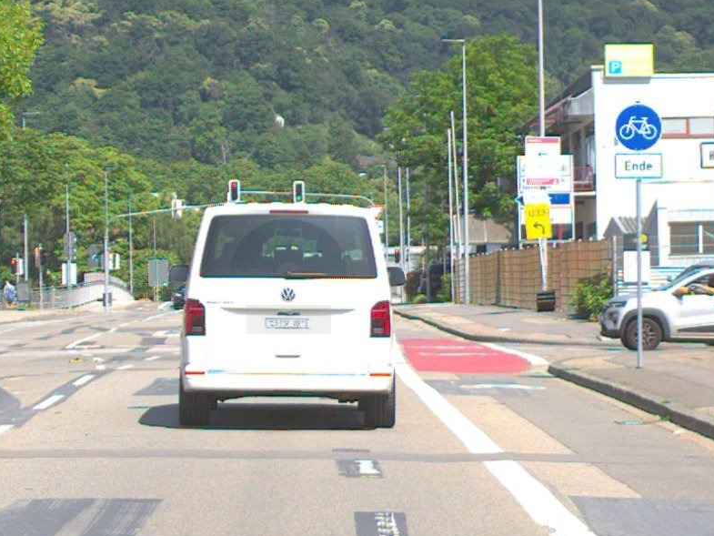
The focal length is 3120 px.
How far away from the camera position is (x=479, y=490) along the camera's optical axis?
2028 cm

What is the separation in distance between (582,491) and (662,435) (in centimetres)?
714

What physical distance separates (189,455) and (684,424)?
22.9ft

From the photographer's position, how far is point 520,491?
20.3 m

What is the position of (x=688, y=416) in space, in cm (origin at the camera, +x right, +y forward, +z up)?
(312, 2944, -139)

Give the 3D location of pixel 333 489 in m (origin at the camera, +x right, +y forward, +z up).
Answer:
(-0.15, 19.88, -1.40)

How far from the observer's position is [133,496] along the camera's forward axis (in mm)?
19446

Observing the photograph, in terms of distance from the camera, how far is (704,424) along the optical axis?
28263mm

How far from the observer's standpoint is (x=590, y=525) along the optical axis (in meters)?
17.8

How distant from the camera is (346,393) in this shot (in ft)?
85.8

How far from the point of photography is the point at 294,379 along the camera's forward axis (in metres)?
26.1

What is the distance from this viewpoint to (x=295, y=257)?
26198 mm

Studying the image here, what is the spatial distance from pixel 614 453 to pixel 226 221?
4.05 meters

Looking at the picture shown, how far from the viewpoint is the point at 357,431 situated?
26610 mm

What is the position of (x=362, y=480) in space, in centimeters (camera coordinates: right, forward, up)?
(4, 2083, -141)

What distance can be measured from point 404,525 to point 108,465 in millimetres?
4841
